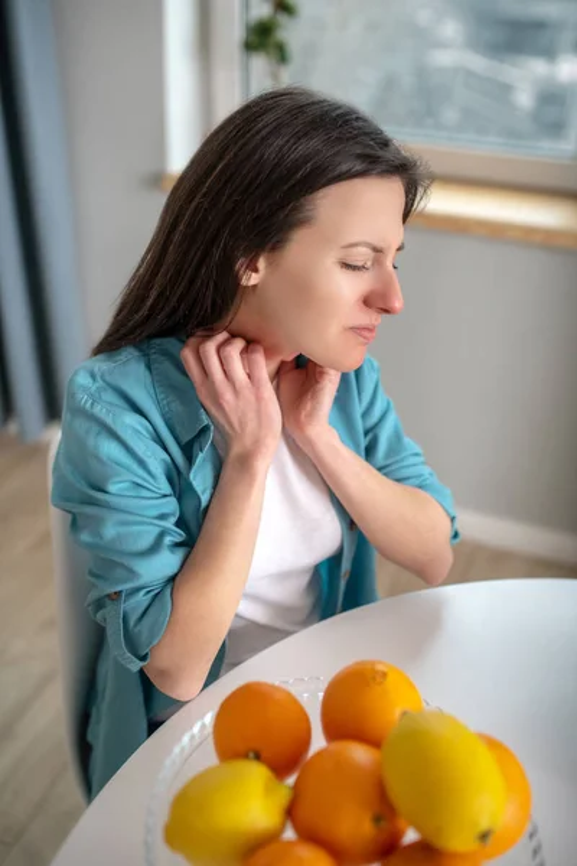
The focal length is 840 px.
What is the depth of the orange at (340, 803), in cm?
49.7
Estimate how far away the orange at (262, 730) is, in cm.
57.0
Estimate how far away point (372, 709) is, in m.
0.577
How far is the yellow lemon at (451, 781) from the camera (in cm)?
47.3
